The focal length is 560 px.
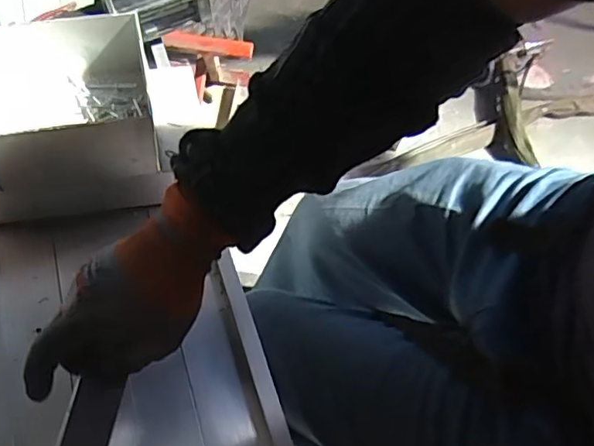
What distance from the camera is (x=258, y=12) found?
1721 mm

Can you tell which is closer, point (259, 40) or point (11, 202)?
point (11, 202)

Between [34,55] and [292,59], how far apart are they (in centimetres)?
32.5

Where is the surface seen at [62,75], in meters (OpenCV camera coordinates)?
(-0.255, -0.159, 0.586)

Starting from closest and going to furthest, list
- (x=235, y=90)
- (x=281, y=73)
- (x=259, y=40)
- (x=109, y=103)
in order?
1. (x=281, y=73)
2. (x=109, y=103)
3. (x=235, y=90)
4. (x=259, y=40)

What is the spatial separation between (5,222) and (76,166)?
11.4 cm

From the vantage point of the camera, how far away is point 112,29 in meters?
0.56

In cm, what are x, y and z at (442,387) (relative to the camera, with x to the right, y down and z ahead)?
(11.4, 13.4, 47.6)

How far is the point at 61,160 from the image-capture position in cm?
49.0

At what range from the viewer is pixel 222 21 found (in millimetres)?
1165

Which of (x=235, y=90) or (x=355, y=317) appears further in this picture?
(x=235, y=90)

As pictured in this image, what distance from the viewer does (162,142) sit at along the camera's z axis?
1.825 ft

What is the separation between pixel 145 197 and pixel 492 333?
1.113ft

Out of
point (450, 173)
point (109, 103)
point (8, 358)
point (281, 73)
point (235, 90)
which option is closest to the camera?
point (281, 73)

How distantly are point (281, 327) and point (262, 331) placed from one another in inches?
0.73

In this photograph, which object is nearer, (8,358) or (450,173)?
(8,358)

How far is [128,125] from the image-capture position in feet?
1.58

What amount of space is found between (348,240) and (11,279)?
1.230 ft

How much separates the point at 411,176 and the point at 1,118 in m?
0.47

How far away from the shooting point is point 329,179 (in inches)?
16.72

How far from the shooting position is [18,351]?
48.2 centimetres

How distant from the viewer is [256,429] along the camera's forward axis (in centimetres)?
48.3

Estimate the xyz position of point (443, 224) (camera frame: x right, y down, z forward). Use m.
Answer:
(0.144, 0.004, 0.609)
